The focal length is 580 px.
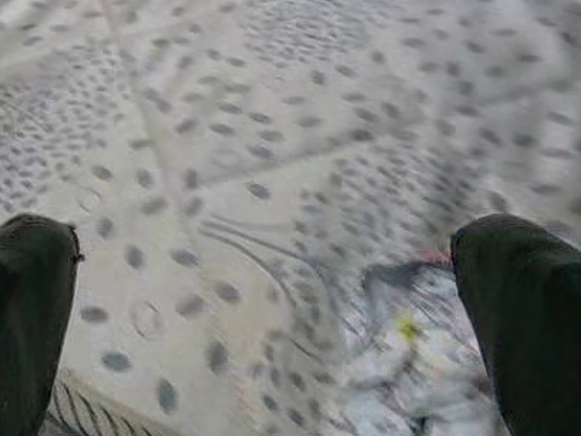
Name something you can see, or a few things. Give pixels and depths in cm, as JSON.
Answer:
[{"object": "crumpled silver-white wrapper", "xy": [413, 432], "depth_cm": 12.9}]

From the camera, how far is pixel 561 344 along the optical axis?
75 millimetres

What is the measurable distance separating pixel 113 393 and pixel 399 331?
3.06 inches

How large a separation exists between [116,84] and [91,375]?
0.13 meters

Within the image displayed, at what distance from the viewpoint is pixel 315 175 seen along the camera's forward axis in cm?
20.0

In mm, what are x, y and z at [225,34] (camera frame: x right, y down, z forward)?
(-29, -81, 251)

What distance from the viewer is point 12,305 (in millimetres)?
67

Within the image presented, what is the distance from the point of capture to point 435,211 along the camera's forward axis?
0.19 m

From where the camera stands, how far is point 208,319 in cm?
16.7

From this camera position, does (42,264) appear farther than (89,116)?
No

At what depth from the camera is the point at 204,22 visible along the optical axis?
258 mm

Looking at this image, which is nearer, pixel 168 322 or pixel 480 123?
pixel 168 322

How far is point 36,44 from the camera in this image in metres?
0.25

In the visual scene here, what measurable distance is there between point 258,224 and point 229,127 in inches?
1.84

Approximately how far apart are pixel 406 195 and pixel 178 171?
7.8 cm

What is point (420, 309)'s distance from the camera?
0.15 meters

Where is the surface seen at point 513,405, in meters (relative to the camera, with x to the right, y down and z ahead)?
(0.032, 0.027, 0.089)

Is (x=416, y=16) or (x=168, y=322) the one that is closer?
(x=168, y=322)
